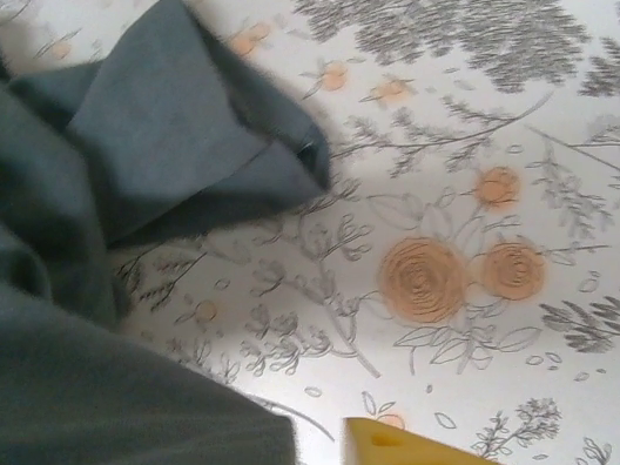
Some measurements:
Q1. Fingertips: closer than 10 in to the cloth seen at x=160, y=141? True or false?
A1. True

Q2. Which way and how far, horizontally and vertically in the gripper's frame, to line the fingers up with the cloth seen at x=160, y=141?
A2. 2.5 in to the left; 1.5 in up

